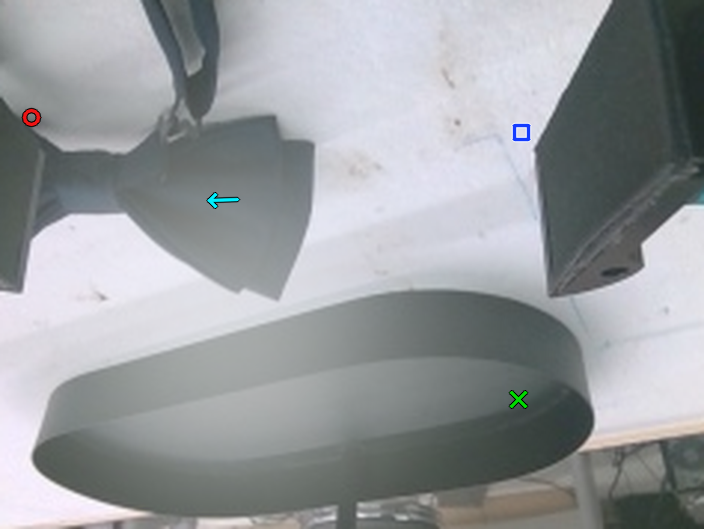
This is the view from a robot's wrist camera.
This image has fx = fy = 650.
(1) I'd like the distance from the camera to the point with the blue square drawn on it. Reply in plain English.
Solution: The depth at the point with the blue square drawn on it is 7.4 in.
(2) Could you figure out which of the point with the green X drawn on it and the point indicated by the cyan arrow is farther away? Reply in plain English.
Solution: Ranking the point with the green X drawn on it and the point indicated by the cyan arrow by depth, the farther comes out as the point with the green X drawn on it.
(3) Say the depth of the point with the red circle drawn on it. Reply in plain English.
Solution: The image puts the point with the red circle drawn on it at a depth of 7.3 in.
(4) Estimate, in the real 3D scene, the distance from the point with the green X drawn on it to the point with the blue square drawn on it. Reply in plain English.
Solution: The 3D distance between the point with the green X drawn on it and the point with the blue square drawn on it comes to 7.2 in.
